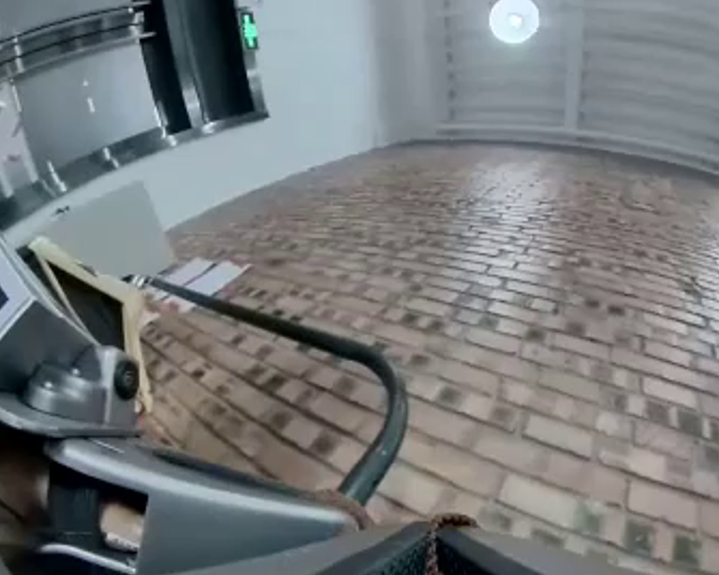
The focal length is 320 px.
What distance is there between pixel (462,488) and pixel (629,449), in cm? No need to be exact.
28 centimetres
Please report the distance between the lens and pixel (629,449). Give it in cm. No need to be exact.
34 centimetres
What distance separates pixel (462,488) from the camera, in cm? No need to be exact.
39 centimetres
Can you see whether pixel (462,494) or pixel (271,374) is farther from the camera?
pixel (271,374)
How far into the scene is pixel (247,451), counting from the camera, in cm? No need to be exact.
54 centimetres
please estimate depth for pixel (292,78)
Give it in cm. No need to be exact.
290 centimetres
What's the depth of pixel (717,335) in this frame, in cm? No need to be exact.
45 centimetres
